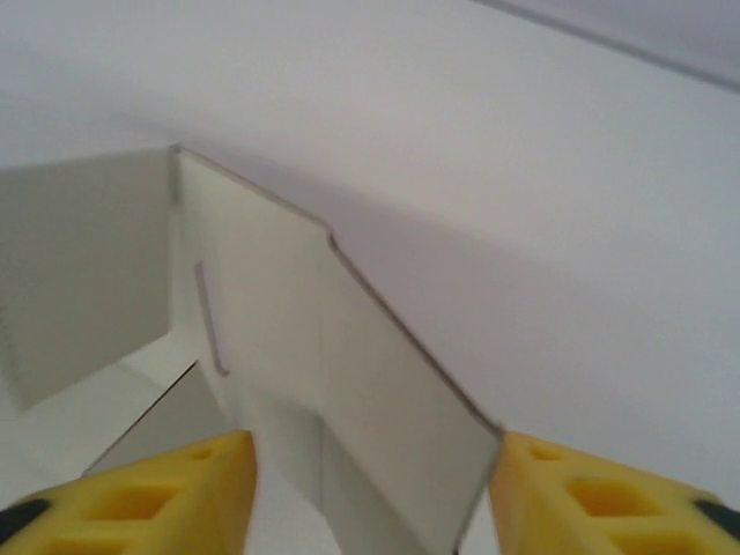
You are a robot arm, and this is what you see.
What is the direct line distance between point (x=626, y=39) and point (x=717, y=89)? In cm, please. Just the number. 10.1
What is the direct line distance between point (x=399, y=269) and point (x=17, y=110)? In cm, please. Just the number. 32.6
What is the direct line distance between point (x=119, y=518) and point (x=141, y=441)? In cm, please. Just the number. 21.5
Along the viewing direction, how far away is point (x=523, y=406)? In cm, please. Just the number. 28.1
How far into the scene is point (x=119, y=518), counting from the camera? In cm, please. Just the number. 7.0
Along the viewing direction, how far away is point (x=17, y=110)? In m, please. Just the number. 0.353
